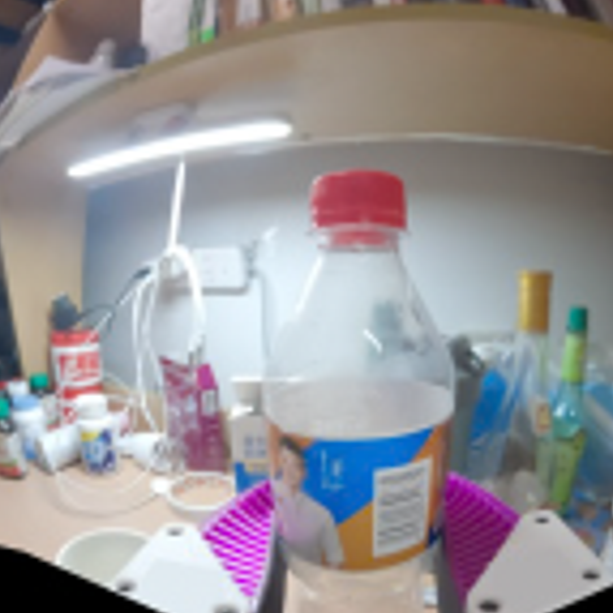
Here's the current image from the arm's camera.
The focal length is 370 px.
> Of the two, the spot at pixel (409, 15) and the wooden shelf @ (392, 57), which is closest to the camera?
spot at pixel (409, 15)
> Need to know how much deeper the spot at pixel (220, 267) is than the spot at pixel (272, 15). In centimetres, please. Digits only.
40.4
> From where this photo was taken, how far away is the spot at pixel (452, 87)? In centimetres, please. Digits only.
29.6
